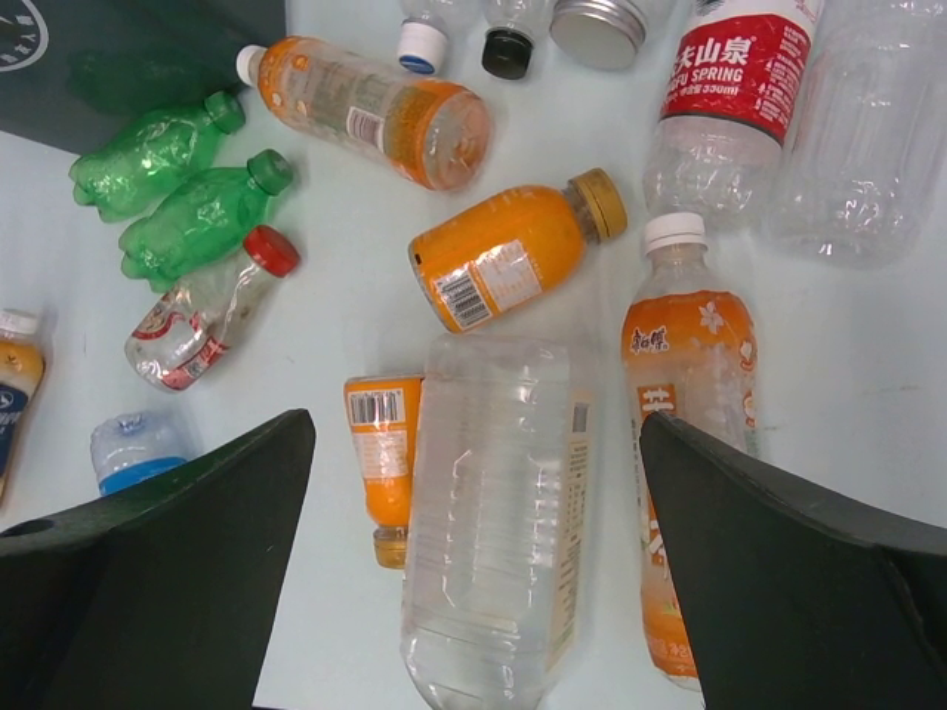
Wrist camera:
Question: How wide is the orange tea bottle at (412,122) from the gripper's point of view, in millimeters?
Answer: 55

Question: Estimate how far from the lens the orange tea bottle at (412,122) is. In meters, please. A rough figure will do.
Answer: 0.34

